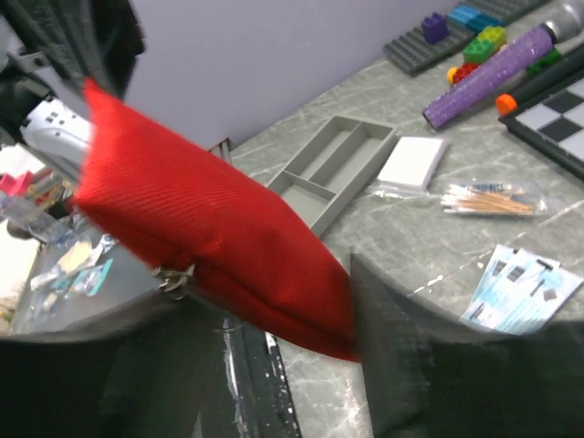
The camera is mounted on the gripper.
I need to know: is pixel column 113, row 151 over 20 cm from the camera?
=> no
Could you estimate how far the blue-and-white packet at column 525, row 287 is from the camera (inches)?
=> 14.0 in
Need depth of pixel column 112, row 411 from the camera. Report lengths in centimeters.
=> 6.5 cm
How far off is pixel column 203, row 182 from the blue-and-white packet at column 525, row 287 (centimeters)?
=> 36.2 cm
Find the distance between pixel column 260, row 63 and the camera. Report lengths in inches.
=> 28.7 in
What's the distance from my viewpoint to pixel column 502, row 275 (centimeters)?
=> 37.2 cm
